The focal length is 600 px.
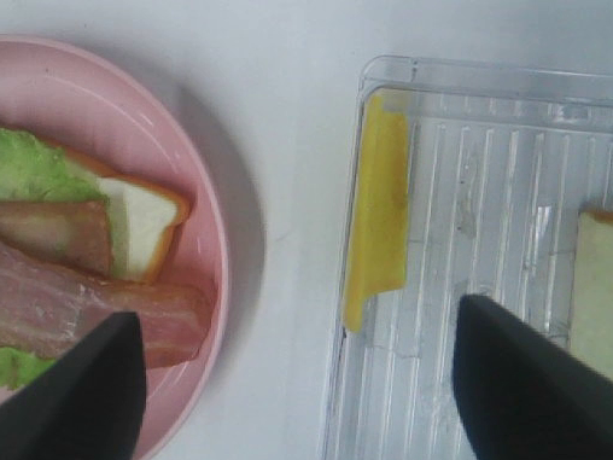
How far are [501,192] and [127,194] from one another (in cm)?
17.1

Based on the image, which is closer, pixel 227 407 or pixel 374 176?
pixel 374 176

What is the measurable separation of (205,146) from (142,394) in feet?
0.606

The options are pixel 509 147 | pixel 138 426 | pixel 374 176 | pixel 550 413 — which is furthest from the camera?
pixel 509 147

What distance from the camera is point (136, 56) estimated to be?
0.940 feet

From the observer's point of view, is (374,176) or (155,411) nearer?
(374,176)

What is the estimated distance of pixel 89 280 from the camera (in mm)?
259

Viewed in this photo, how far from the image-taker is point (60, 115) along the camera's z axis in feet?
0.936

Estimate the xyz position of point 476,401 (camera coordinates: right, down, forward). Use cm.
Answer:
(3.0, 3.0, 11.1)

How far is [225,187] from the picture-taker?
29.0 centimetres

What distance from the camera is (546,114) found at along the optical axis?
0.912ft

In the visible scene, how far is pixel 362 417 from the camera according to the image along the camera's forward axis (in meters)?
0.295

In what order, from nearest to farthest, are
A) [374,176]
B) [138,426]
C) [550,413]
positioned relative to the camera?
[550,413]
[138,426]
[374,176]

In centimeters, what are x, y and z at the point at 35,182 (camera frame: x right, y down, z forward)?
(-12.0, -2.1, 26.5)

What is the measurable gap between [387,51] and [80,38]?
0.489 feet

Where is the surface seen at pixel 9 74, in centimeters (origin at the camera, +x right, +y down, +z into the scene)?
(-14.1, -7.4, 27.9)

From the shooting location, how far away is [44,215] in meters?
0.262

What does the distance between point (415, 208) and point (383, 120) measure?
5.2 cm

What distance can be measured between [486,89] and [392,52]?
46 mm

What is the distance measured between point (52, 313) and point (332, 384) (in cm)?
13.2

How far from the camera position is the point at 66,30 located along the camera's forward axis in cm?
28.8

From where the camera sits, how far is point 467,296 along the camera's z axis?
0.401ft

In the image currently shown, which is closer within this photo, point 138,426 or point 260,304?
point 138,426
